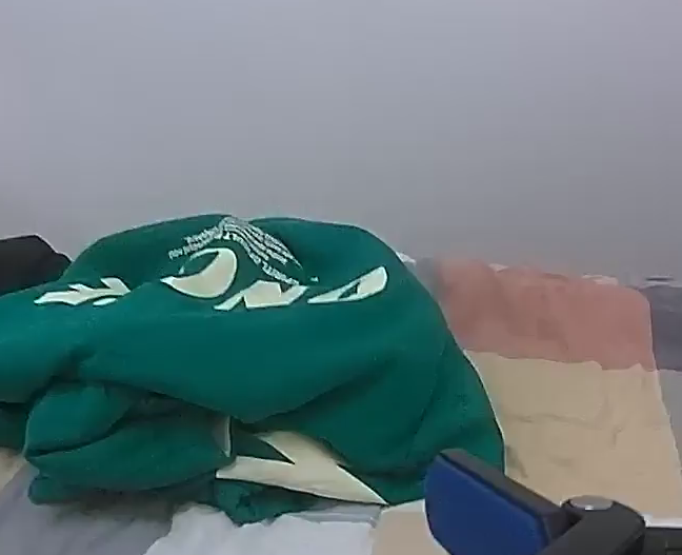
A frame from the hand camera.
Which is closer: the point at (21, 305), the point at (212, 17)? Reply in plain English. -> The point at (21, 305) is closest.
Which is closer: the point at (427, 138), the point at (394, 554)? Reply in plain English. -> The point at (394, 554) is closest.
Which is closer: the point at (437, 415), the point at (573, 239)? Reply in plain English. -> The point at (437, 415) is closest.
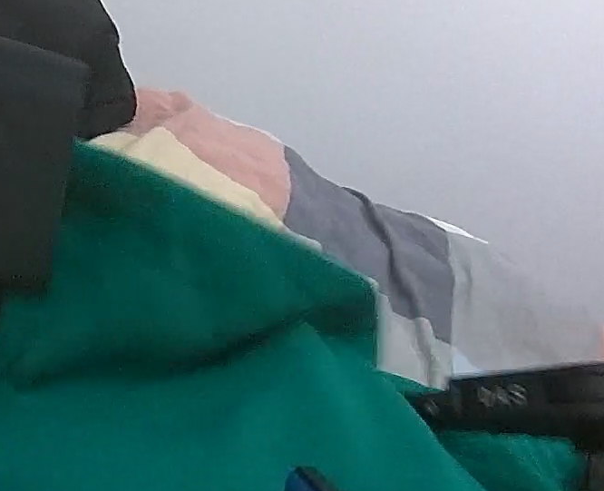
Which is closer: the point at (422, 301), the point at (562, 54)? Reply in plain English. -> The point at (422, 301) is closest.
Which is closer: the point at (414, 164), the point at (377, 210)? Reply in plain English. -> The point at (377, 210) is closest.
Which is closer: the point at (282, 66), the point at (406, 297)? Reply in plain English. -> The point at (406, 297) is closest.
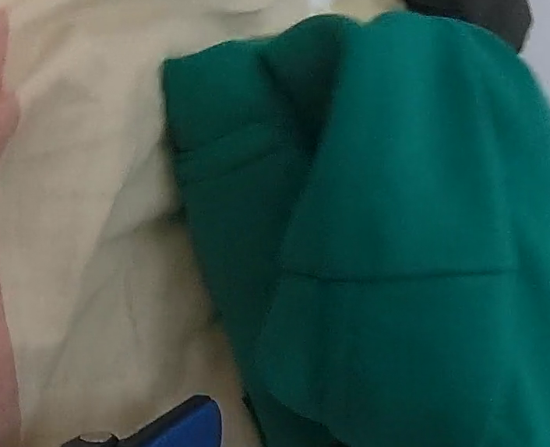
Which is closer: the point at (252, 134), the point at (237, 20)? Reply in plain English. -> The point at (252, 134) is closest.
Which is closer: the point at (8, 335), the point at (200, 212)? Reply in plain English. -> The point at (8, 335) is closest.
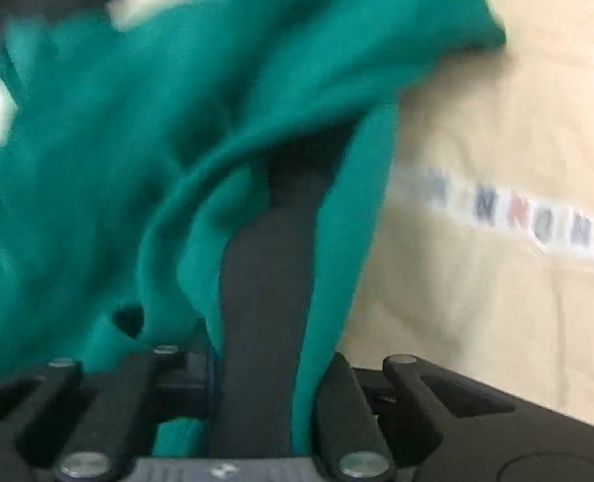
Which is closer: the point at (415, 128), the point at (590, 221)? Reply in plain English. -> The point at (590, 221) is closest.
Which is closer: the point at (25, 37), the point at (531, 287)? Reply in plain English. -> The point at (531, 287) is closest.
